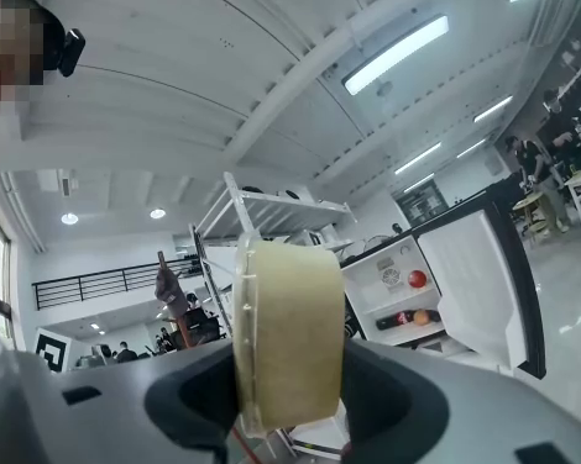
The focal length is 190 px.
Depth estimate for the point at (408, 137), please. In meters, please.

3.153 m

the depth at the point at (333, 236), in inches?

111.1 in

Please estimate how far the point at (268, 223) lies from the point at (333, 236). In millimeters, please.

1389 mm

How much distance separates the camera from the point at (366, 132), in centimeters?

275.0 cm

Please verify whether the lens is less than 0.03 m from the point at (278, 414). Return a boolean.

false

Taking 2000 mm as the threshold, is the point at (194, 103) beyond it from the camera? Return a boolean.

false

